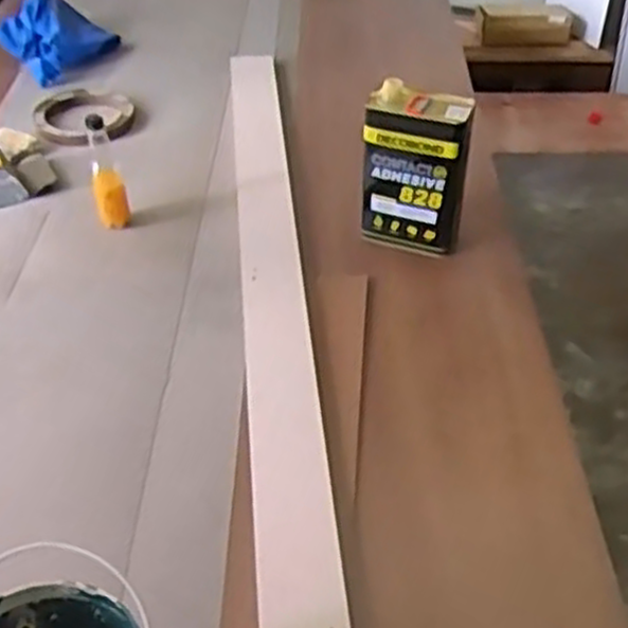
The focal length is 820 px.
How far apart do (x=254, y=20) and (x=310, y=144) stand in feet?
1.985

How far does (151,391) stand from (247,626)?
421 mm

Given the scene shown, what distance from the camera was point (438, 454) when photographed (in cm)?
107.9

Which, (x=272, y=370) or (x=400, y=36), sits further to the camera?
(x=400, y=36)

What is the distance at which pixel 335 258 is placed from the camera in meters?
1.402

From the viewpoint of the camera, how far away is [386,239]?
4.681 ft

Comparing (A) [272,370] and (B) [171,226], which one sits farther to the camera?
(B) [171,226]

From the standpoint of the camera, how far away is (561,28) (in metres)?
2.444

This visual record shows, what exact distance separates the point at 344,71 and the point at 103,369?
43.01 inches

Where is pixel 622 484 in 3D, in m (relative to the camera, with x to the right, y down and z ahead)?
(0.520, 0.287, 1.331)

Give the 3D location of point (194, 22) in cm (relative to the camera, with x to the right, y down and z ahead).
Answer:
(-28.3, -68.3, 209.0)

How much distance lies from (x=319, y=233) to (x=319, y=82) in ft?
2.109

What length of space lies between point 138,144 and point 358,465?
99.4 centimetres

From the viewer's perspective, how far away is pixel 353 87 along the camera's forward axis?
1.934 meters

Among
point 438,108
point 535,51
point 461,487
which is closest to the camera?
point 461,487

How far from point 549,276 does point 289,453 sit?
2.944 ft

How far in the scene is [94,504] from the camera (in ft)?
3.395

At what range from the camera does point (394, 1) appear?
87.79 inches

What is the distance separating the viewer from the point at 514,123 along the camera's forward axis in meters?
2.278

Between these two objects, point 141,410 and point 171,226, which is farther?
point 171,226

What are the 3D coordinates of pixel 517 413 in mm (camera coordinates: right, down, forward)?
(288, 142, 1136)

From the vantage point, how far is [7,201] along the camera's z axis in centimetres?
155.5

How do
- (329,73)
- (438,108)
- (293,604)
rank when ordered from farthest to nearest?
(329,73)
(438,108)
(293,604)
